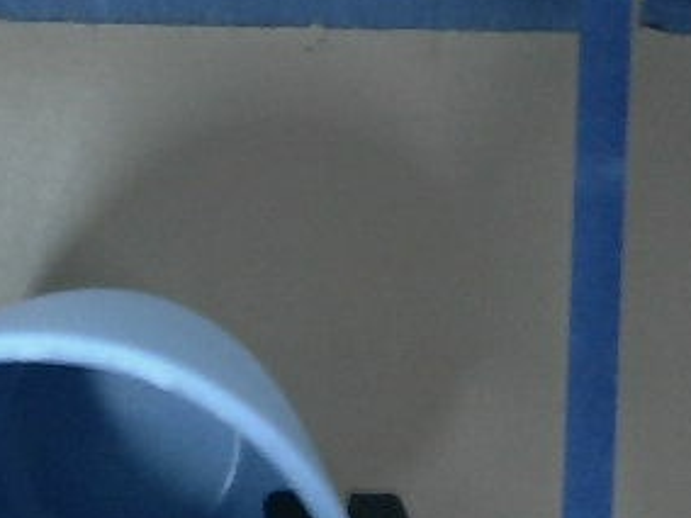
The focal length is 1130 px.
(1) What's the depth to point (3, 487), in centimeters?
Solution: 21.3 centimeters.
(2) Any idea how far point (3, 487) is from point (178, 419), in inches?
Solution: 1.4 inches.
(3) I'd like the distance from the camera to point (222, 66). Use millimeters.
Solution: 210 millimeters.
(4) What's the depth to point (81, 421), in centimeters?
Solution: 21.7 centimeters.
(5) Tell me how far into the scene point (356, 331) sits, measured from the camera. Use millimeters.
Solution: 220 millimeters.
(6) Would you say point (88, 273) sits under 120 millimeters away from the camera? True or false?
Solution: False.
